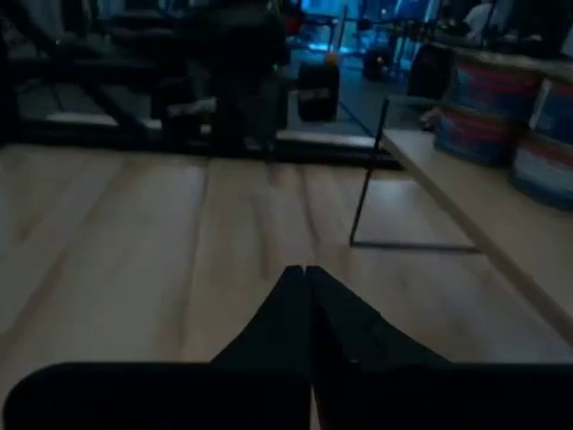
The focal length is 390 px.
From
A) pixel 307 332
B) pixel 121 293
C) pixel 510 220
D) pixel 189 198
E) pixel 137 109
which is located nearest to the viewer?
pixel 307 332

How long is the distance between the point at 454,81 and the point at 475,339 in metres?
0.231

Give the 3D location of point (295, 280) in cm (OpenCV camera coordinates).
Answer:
(0.2, 1.6, 9.6)

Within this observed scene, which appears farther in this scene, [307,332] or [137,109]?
[137,109]

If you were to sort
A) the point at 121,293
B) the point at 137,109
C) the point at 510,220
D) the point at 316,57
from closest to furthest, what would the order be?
the point at 510,220 < the point at 121,293 < the point at 316,57 < the point at 137,109

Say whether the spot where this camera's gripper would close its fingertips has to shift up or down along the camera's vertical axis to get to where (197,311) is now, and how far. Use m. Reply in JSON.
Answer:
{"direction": "down", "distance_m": 0.068}

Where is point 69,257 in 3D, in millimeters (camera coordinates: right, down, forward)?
(-224, 44, 389)

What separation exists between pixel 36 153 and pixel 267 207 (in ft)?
1.301

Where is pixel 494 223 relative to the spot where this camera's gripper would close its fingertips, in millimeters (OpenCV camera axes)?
(123, -14, 136)

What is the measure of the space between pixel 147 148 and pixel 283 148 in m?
0.241

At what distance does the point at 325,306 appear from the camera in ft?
0.263

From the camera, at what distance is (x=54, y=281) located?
35.6 centimetres

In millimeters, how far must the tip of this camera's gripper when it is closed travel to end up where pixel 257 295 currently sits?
275

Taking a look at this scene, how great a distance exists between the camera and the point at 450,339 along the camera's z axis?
1.167 ft

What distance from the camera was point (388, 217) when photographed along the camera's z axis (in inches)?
21.86

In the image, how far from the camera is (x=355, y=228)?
0.472 metres

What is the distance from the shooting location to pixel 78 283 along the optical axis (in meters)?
0.357

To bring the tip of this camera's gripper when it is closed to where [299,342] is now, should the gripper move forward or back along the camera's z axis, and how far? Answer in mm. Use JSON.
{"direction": "back", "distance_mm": 44}

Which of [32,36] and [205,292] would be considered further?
[32,36]

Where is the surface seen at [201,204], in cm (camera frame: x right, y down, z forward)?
(-11.6, -1.4, 52.3)

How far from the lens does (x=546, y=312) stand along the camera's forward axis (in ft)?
0.604

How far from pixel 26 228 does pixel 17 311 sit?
0.464 feet

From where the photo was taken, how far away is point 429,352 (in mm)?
63

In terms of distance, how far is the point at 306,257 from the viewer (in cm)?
44.6

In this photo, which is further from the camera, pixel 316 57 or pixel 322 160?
pixel 322 160

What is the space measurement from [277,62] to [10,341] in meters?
0.337

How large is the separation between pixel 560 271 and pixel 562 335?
4.2cm
